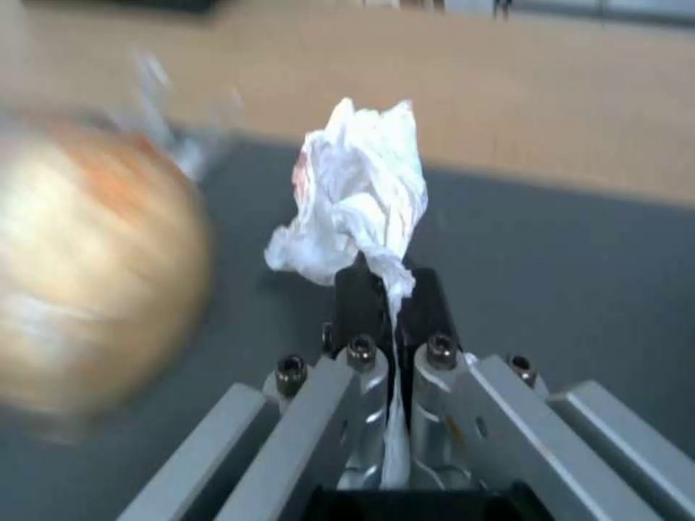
1. i need the depth for the crumpled white tissue at <358, 187>
13.7 cm
2. What's the distance from my viewpoint to the point at <145, 348>?
11.6 cm
3. Which of these two is further from the camera: the point at <186, 349>, the point at <22, 252>?
the point at <186, 349>
